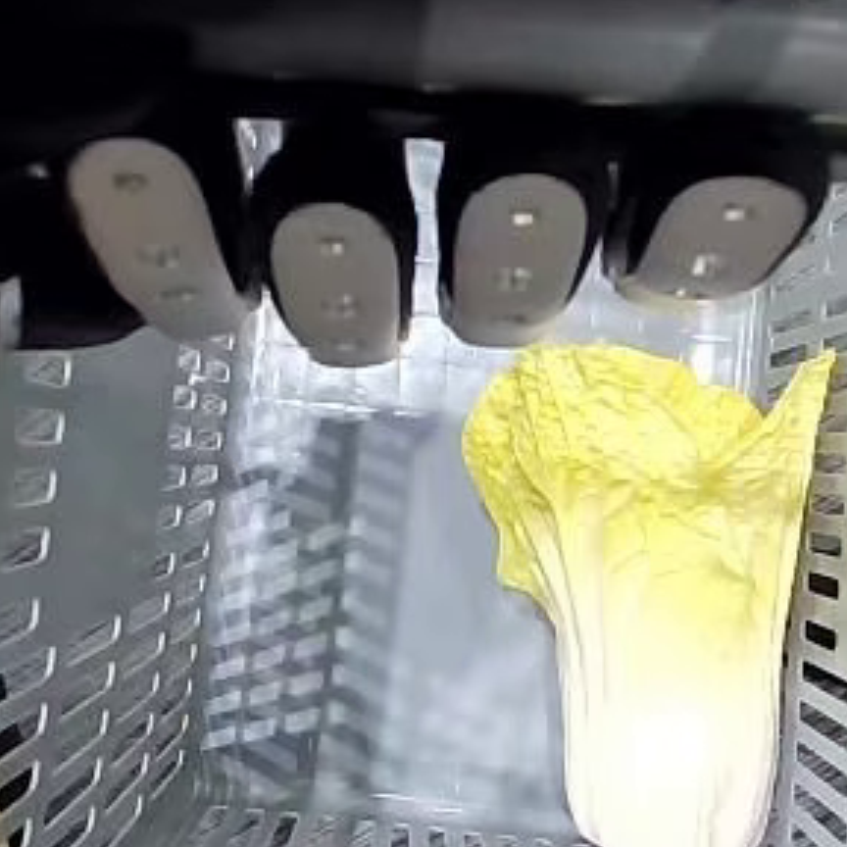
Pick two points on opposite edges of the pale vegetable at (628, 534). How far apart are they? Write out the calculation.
Actual size ≈ 16.5 cm
Endpoints: (587, 838), (653, 357)
Size in the image = √((653 - 587)² + (838 - 357)²) = 486 px
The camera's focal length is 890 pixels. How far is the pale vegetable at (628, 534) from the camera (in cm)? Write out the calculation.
Depth = focal length · actual size / size in the image = 890 · 16.5 / 486 = 30.2 cm
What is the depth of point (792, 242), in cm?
7.7
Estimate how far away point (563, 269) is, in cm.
8.1
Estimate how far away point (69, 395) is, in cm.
21.8
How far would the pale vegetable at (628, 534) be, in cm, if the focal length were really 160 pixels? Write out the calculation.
Depth = focal length · actual size / size in the image = 160 · 16.5 / 486 = 5.4 cm
